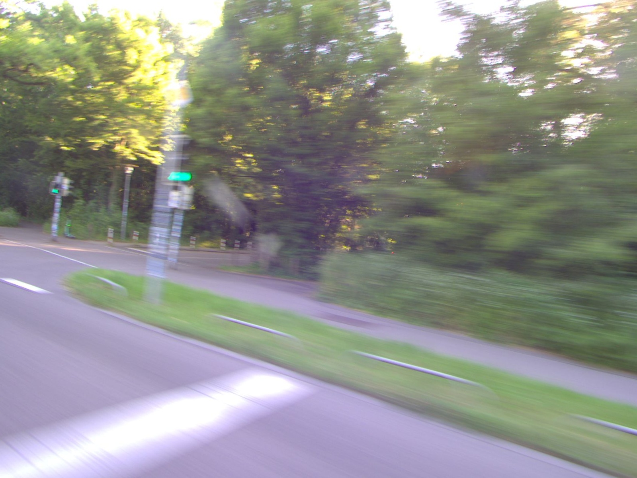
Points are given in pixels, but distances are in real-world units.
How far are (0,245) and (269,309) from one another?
40.5 ft

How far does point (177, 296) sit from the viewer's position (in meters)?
8.19

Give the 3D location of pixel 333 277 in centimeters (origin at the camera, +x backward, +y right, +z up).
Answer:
(-1095, 42, -102)

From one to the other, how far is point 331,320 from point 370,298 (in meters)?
1.63

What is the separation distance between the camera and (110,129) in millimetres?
22247

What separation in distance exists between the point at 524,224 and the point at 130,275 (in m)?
9.93

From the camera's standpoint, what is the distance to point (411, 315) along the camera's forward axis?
906 cm

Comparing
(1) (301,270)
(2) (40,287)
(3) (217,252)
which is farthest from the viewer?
(3) (217,252)

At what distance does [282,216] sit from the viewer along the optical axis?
1885cm

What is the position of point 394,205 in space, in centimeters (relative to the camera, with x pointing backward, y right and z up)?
(-1034, 199, 84)

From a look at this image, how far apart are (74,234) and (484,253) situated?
2123 cm

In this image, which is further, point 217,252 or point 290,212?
point 217,252

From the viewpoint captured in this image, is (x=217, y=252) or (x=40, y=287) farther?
(x=217, y=252)

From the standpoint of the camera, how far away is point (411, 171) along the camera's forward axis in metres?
10.3

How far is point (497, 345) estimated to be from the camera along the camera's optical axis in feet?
25.2

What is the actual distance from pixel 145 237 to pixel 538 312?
23739mm

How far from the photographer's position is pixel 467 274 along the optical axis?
30.9 ft

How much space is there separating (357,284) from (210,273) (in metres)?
7.16

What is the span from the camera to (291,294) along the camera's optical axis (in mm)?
11354

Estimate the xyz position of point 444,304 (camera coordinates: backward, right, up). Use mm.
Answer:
(-8810, 2840, -1405)

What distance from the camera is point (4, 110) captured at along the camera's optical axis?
3573cm

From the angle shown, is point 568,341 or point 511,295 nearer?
point 568,341

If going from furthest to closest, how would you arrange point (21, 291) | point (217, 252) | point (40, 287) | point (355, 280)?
point (217, 252), point (355, 280), point (40, 287), point (21, 291)
